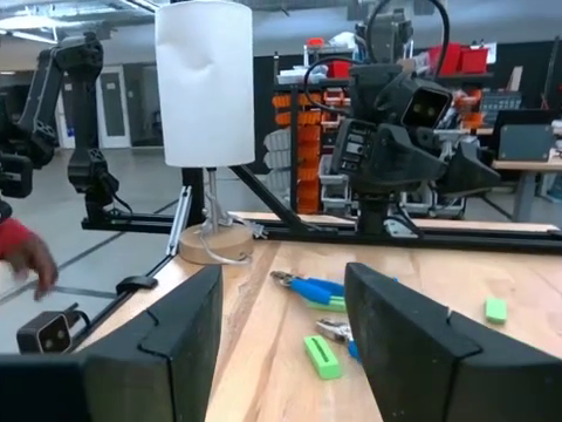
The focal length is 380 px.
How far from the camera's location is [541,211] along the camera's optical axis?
3.053 meters

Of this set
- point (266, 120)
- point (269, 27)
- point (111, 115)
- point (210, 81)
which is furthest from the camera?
point (111, 115)

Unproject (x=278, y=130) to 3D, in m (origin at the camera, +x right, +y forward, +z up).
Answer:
(-0.031, 2.870, 0.602)

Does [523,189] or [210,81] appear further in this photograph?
[523,189]

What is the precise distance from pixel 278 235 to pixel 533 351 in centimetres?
70.0

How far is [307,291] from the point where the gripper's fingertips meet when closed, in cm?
42.3

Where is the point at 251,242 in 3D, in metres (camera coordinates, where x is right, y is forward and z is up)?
(-0.057, 0.696, -0.057)

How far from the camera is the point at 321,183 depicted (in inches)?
102.69

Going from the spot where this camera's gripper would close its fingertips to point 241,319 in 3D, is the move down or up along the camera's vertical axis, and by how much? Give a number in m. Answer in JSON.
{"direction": "down", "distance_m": 0.121}

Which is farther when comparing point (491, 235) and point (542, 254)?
point (491, 235)

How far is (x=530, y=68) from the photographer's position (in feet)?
13.398

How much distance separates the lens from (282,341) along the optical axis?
447mm

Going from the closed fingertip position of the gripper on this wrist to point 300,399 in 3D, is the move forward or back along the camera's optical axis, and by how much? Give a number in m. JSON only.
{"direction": "forward", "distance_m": 0.249}

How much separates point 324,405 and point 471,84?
7.214ft

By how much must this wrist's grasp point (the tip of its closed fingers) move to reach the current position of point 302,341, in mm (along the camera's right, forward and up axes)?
(24, 338, -134)

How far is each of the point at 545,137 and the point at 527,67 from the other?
2570 millimetres

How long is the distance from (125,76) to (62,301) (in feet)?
12.813

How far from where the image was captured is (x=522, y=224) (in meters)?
0.817

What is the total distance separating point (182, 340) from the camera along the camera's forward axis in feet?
0.204

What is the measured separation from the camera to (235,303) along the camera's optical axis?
52.7 centimetres

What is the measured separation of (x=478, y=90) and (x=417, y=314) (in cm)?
237.8

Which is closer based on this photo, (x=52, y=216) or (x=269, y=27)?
(x=52, y=216)

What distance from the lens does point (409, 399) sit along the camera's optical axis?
0.245 ft

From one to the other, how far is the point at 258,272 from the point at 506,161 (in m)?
1.954

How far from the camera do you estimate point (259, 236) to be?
0.758m

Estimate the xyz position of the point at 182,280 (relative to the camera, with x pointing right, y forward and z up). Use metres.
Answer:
(-0.159, 0.592, -0.111)

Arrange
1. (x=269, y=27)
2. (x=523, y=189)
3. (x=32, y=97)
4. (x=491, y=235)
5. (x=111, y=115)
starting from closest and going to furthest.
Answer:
(x=32, y=97)
(x=491, y=235)
(x=523, y=189)
(x=269, y=27)
(x=111, y=115)
